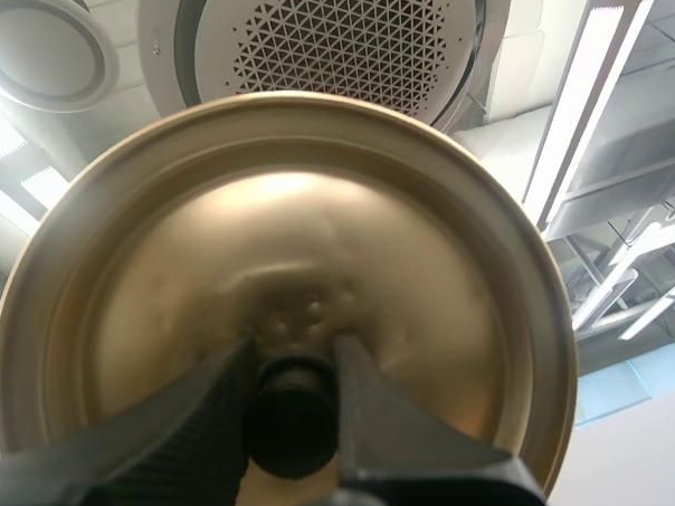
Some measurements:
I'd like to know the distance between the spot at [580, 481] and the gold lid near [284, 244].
0.54 m
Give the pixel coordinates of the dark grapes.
dark grapes not visible
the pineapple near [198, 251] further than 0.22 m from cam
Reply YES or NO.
no pineapple visible
